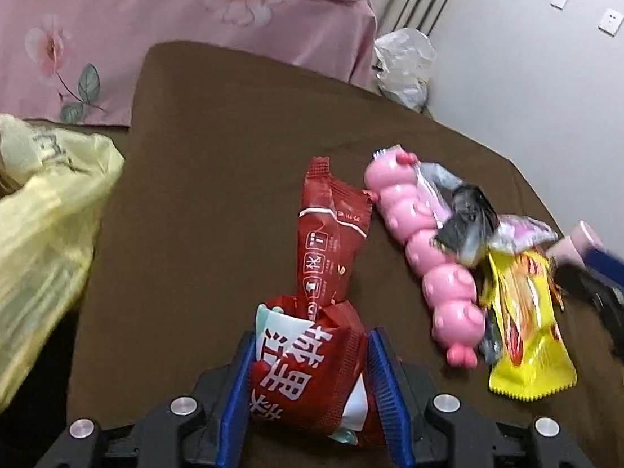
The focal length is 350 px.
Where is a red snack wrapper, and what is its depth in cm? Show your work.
Position in the image: (336, 212)
Opposite edges: (298, 235), (361, 245)
Size in pixels = √((361 - 298)² + (245 - 235)²) = 64 px
Physical size ≈ 2.6 cm
Depth = focal length · physical size / size in pixels = 350 · 2.6 / 64 = 14.2 cm
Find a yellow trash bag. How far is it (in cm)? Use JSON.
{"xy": [17, 270], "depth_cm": 10.3}
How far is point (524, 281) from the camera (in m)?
0.21
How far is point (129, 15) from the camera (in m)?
0.34
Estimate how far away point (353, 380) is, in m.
0.11
